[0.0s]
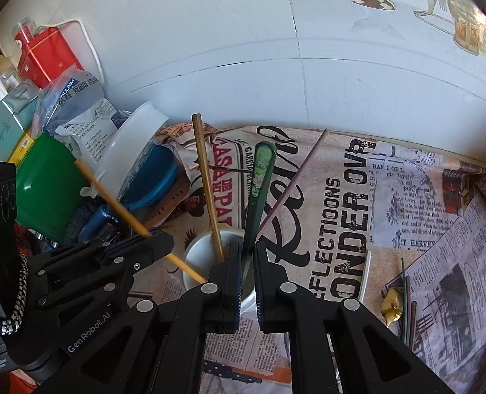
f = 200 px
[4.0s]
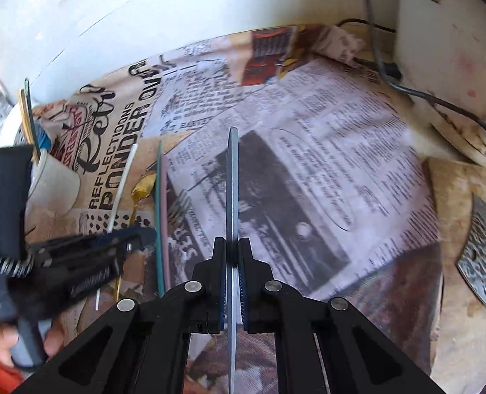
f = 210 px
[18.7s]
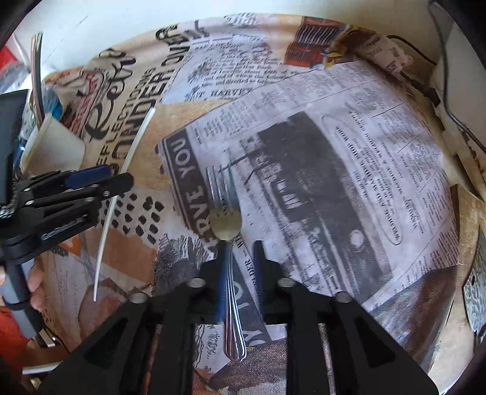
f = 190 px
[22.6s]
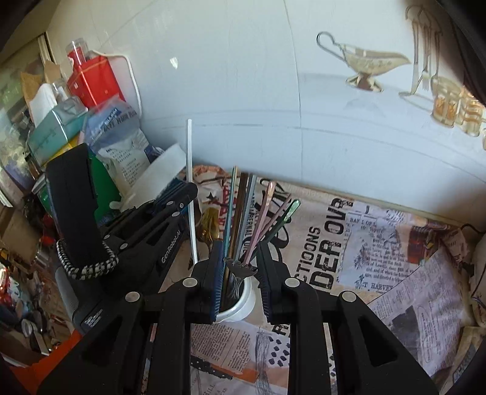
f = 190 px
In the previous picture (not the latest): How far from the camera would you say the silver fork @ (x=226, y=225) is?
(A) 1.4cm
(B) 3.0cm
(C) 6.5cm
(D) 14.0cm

(D)

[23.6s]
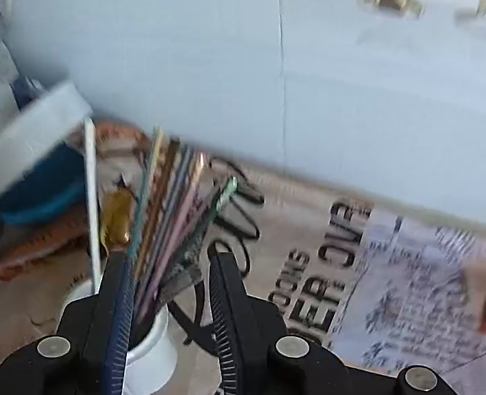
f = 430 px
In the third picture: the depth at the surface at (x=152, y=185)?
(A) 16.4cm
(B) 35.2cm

(A)

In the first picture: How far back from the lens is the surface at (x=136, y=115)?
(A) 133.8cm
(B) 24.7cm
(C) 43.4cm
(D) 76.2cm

(B)

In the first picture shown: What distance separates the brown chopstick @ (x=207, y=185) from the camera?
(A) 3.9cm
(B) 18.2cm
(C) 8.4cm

(B)

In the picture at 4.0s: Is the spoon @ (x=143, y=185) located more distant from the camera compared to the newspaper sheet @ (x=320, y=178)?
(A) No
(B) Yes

(B)

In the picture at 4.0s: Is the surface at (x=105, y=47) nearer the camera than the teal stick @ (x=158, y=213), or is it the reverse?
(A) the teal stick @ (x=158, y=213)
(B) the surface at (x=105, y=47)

(A)

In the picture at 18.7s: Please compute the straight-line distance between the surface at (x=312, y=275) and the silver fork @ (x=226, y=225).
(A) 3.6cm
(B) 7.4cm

(B)

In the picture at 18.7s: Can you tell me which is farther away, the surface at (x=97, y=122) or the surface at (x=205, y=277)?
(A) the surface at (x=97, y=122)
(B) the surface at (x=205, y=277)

(A)

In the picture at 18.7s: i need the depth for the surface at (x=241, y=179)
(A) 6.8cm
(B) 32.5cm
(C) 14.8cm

(C)

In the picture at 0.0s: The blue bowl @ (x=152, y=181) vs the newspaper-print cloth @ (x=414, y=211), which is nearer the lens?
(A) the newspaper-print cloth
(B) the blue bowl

(A)

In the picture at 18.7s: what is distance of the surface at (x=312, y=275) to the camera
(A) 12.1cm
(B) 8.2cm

(A)

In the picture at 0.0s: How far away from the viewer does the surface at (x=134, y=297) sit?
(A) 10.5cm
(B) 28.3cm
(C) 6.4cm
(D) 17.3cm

(B)

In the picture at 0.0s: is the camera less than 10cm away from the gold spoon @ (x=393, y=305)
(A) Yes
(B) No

(B)

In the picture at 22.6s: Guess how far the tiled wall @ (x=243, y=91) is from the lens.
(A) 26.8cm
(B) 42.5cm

(A)

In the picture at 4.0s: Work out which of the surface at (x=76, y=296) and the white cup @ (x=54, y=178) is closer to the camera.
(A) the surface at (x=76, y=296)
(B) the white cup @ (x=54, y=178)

(A)

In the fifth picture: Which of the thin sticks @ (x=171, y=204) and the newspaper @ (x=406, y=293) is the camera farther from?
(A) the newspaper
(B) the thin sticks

(A)

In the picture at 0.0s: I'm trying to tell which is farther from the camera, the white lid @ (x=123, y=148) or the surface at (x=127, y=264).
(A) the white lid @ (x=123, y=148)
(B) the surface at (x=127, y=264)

(A)

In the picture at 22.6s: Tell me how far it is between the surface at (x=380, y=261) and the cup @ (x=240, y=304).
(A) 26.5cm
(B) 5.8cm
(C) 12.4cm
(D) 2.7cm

(A)

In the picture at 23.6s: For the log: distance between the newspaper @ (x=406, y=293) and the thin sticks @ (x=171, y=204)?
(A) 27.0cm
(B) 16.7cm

(A)

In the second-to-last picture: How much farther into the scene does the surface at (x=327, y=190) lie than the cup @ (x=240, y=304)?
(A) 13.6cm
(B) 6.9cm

(A)

